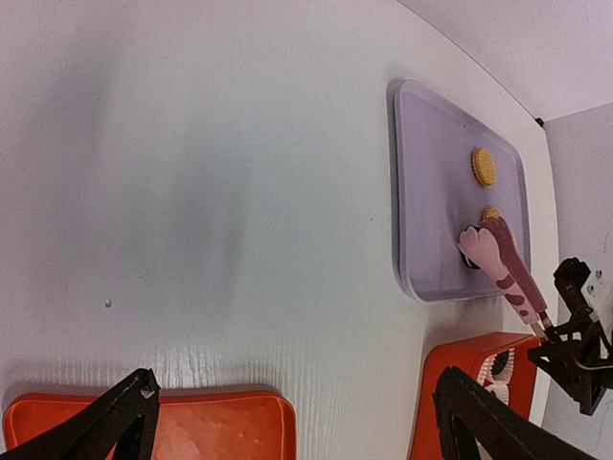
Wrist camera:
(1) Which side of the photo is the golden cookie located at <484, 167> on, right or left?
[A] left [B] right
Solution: B
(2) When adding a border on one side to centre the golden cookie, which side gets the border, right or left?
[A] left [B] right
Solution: B
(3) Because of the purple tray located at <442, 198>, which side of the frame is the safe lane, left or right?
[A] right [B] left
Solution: B
